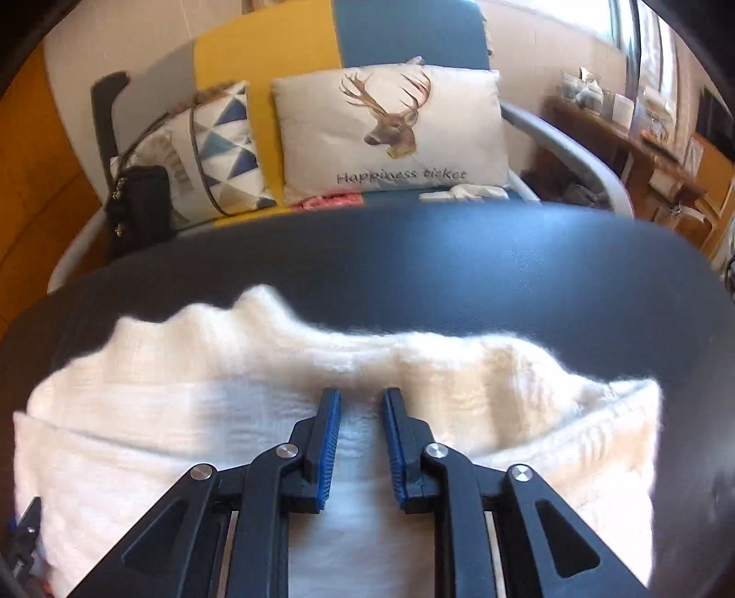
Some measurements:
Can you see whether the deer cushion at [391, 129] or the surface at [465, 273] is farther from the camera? deer cushion at [391, 129]
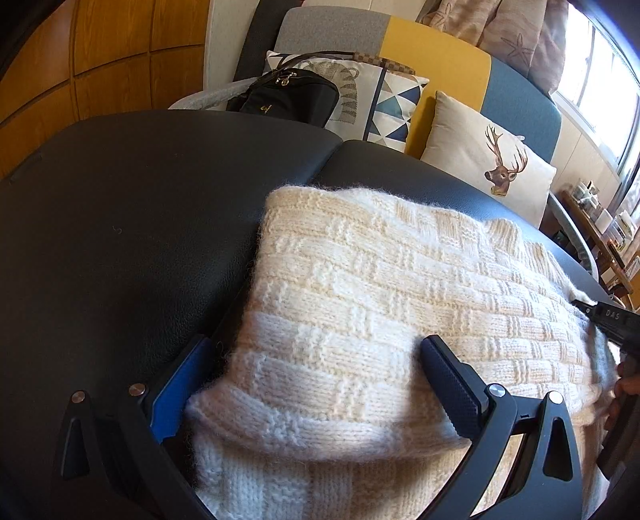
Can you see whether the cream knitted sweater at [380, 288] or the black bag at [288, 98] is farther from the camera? black bag
